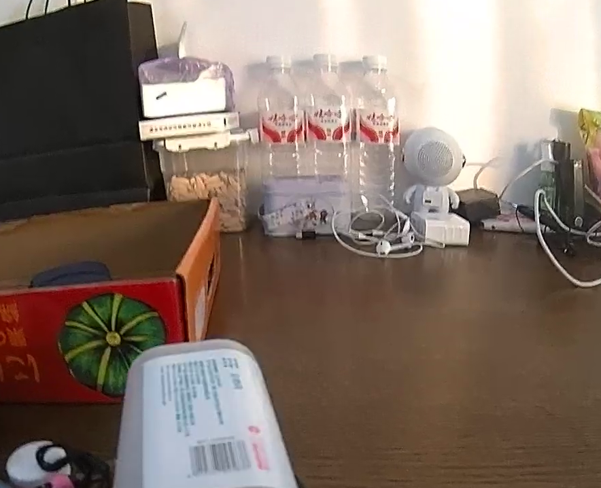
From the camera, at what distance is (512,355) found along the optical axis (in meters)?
0.320

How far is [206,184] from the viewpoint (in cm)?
61.2

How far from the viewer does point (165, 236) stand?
0.456m

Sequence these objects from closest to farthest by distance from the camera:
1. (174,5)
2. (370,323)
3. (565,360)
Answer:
(565,360)
(370,323)
(174,5)

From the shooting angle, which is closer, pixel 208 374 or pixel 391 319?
pixel 208 374

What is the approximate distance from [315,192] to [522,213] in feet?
1.054

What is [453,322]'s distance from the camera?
368mm

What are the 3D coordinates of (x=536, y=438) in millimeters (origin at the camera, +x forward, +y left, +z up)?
(231, -128, -92)

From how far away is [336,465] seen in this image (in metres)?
0.212

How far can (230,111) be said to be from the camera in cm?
60.3

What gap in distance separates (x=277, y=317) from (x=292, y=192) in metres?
0.254

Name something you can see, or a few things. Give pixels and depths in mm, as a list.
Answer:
- small robot speaker (432, 168): 661 mm
- frosted white plastic box (204, 455): 86 mm
- red cardboard box (71, 339): 238 mm

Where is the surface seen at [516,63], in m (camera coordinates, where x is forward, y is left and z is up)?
(0.680, -0.327, 0.284)

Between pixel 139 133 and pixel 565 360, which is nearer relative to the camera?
pixel 565 360

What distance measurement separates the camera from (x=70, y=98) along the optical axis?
59.2cm

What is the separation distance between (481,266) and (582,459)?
30.9 centimetres

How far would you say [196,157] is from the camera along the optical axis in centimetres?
60.4

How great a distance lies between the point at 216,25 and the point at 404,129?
0.979 feet
